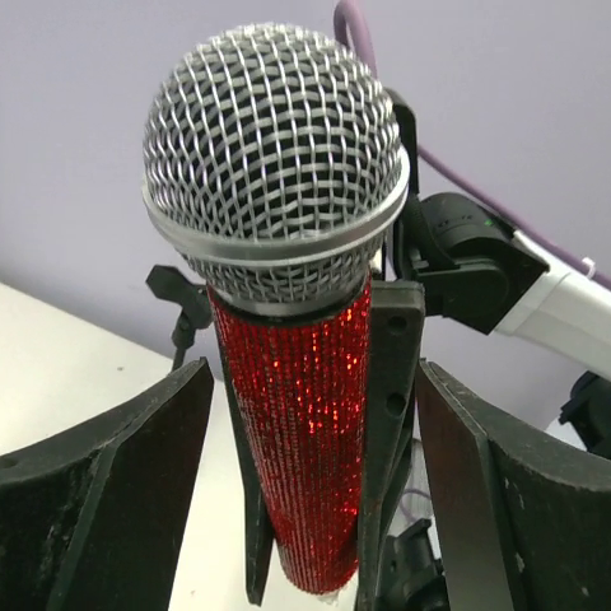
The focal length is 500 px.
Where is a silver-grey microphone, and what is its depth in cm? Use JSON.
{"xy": [278, 168], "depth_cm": 9.1}
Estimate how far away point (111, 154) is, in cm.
71.1
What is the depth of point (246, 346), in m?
0.128
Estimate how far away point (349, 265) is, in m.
0.109
